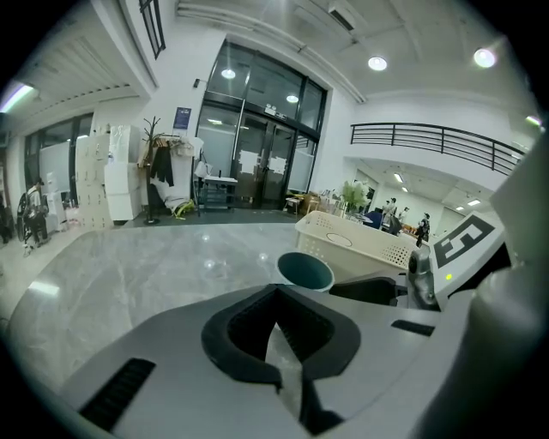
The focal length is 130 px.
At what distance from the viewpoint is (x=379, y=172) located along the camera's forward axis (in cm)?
426.6

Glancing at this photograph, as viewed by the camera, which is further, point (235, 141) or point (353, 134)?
point (353, 134)

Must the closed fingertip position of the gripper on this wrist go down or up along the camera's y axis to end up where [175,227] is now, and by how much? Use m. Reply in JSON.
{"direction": "up", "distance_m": 0.034}

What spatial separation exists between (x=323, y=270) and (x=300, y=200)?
371.3 centimetres

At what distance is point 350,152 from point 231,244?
16.909 feet

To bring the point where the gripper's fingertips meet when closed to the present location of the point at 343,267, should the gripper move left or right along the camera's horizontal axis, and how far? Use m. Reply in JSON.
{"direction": "right", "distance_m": 0.113}

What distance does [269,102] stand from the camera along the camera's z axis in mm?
2713

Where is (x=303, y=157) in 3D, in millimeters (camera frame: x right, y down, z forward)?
(922, -2055, 3792)

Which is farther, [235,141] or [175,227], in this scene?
[235,141]

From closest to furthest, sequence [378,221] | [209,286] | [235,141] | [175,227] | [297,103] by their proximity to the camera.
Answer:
1. [209,286]
2. [175,227]
3. [378,221]
4. [235,141]
5. [297,103]

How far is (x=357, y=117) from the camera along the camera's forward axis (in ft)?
11.59

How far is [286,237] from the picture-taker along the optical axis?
545 mm

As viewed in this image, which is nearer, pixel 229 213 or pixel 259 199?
pixel 229 213

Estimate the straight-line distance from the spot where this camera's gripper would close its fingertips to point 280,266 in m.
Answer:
0.07

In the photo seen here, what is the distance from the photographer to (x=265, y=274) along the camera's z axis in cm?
30.8

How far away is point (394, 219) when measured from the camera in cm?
219.7

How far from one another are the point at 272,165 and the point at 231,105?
1.84 m

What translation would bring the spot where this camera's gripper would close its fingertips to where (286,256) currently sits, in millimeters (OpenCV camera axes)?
(12, -2, 81)

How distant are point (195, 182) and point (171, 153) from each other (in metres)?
0.83

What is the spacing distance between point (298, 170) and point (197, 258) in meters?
4.11

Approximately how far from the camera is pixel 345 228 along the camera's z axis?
0.40m

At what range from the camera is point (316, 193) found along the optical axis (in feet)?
13.01

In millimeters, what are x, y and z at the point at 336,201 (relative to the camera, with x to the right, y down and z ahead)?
(2126, -697, 4129)

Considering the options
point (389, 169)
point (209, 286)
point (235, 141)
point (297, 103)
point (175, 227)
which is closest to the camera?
point (209, 286)

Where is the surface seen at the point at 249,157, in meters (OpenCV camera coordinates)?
(-0.624, -1.648, 3.052)

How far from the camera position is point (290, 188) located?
3.98 metres

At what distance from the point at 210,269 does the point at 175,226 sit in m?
0.29
